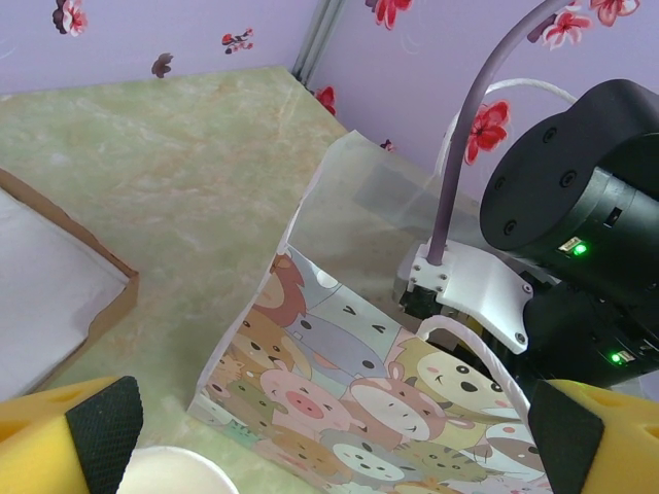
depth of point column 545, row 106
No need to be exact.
60 centimetres or so.
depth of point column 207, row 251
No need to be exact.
48 centimetres or so.
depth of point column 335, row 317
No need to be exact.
19 centimetres or so.
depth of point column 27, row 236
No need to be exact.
37 centimetres or so.
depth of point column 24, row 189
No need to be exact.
37 centimetres or so.
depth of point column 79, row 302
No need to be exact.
36 centimetres or so.
